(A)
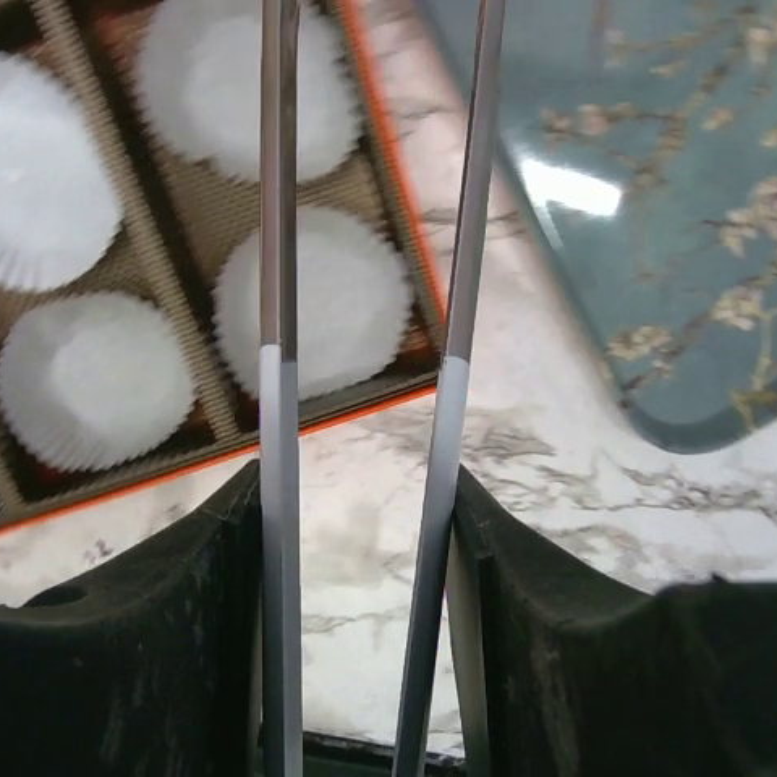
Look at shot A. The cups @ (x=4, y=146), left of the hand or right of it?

left

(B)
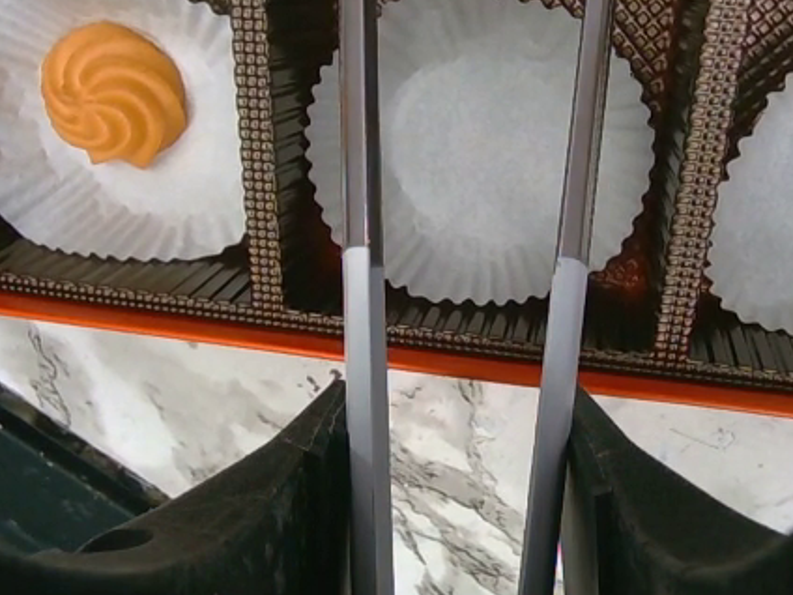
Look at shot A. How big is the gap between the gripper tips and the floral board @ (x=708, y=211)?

0.248 meters

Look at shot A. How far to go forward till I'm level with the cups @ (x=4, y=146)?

0.184 meters

